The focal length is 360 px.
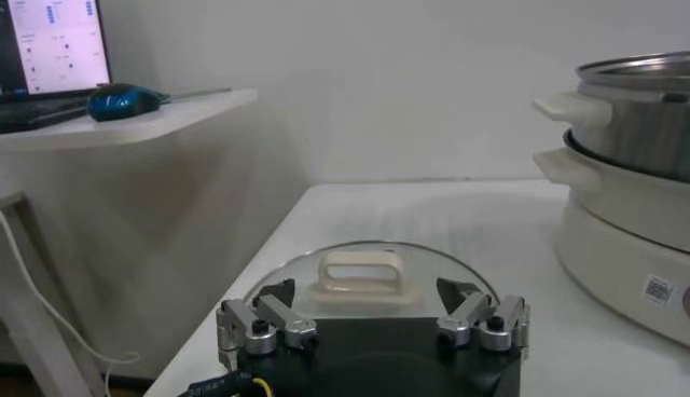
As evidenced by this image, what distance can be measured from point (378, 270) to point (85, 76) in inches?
26.23

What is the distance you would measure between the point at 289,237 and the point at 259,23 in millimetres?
406

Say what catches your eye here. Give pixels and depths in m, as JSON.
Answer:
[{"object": "laptop", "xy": [49, 49], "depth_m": 0.655}, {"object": "cover handle", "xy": [362, 275], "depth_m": 0.373}]

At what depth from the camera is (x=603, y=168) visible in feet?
1.02

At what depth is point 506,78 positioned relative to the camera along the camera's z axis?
2.019ft

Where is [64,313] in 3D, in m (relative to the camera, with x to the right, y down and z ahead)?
(-0.870, 0.340, 1.072)

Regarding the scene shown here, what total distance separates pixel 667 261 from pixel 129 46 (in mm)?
893

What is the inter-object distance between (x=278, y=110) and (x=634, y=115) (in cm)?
57.9

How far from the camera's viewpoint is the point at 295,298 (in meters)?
0.41

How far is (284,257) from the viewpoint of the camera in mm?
492

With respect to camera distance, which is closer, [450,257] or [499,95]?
[450,257]

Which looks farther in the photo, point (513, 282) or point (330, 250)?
point (330, 250)

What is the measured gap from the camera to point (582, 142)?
34.7cm

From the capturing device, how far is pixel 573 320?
33.6 centimetres

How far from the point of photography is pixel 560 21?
56.9 centimetres

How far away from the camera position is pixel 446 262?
43.7 centimetres

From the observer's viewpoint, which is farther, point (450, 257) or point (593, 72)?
point (450, 257)

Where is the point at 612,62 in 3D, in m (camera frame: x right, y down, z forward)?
(0.303, -0.160, 0.401)
